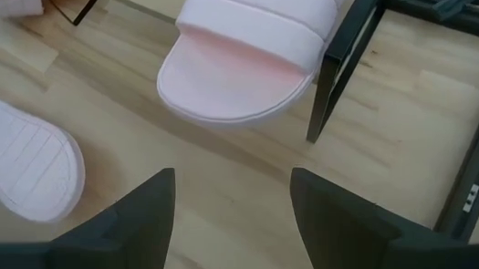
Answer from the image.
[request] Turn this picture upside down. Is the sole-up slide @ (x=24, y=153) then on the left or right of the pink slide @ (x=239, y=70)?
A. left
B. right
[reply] B
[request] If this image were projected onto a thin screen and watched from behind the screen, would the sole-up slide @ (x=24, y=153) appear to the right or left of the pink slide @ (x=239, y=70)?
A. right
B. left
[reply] A
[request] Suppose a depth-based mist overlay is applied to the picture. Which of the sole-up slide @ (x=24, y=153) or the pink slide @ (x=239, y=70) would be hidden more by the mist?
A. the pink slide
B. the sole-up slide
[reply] B
